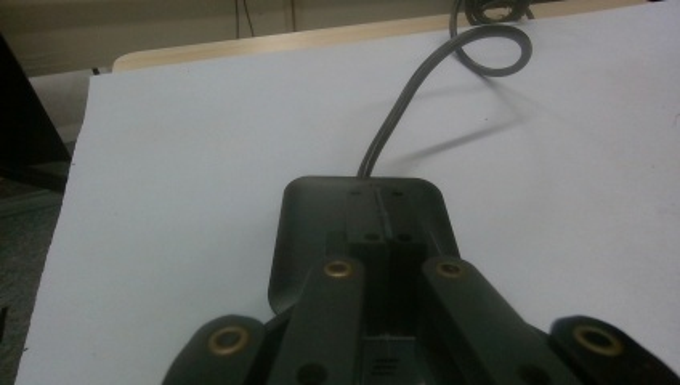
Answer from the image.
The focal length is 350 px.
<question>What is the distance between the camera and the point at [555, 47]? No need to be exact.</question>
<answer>375 millimetres</answer>
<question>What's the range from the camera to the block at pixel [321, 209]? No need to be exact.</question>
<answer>115 millimetres</answer>
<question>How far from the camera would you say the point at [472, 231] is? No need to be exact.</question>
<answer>195 millimetres</answer>
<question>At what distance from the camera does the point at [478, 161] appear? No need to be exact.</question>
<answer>239 millimetres</answer>
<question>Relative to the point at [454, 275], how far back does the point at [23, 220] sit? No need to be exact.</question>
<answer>1084 millimetres</answer>
